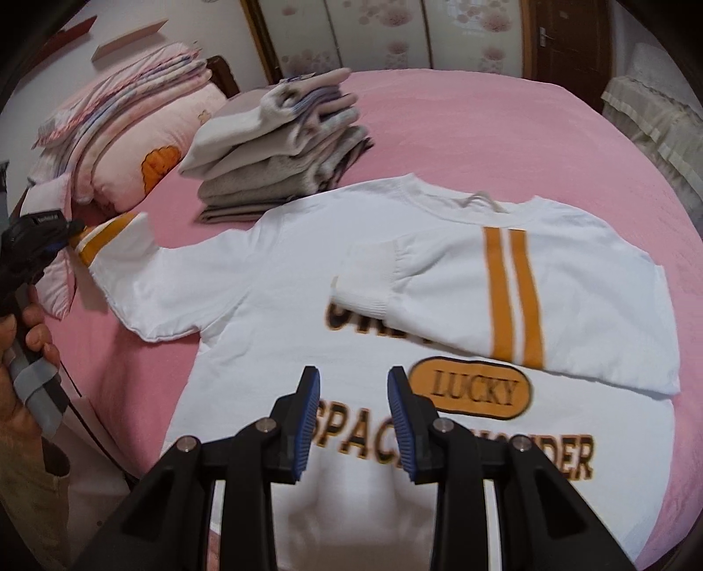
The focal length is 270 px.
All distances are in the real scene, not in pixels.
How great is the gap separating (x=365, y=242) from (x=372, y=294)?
7.4cm

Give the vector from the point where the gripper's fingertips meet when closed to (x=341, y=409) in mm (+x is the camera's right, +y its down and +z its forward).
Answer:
(-10, 41, 59)

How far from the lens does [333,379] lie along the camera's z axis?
0.20m

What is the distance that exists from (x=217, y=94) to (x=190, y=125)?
19.8 centimetres

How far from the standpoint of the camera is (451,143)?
38.5 centimetres

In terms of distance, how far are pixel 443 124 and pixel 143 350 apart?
64.9 cm

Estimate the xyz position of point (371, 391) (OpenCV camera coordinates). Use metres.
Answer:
(0.014, 0.064, 0.191)

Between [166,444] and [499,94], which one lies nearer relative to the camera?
[166,444]

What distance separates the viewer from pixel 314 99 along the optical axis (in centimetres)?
27.3

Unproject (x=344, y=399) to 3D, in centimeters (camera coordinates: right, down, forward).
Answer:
(-0.6, 7.1, 19.2)

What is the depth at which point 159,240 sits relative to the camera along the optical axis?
0.41m

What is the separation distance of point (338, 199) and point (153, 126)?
0.76m

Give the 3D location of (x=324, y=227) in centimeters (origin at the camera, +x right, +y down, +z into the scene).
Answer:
(-3.3, -8.8, 29.9)

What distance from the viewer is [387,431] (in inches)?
6.79

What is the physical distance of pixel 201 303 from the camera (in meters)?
0.27

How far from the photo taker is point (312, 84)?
0.26 m

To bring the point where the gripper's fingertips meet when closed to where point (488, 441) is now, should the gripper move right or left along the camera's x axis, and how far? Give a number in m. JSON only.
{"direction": "right", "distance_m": 0.044}

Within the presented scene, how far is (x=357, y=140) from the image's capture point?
0.39 meters

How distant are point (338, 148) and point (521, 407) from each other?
398 mm

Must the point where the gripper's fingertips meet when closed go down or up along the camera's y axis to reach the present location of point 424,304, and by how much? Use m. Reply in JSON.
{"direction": "up", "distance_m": 0.036}

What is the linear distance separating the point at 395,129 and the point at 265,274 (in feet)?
1.33

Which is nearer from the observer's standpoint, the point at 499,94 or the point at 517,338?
the point at 517,338

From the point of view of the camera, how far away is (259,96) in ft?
1.11

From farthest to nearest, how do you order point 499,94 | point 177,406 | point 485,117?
point 499,94 > point 485,117 > point 177,406

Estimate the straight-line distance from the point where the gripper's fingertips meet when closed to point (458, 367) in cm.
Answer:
9.7

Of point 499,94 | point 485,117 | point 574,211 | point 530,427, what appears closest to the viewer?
point 530,427

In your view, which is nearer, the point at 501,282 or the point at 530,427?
the point at 530,427
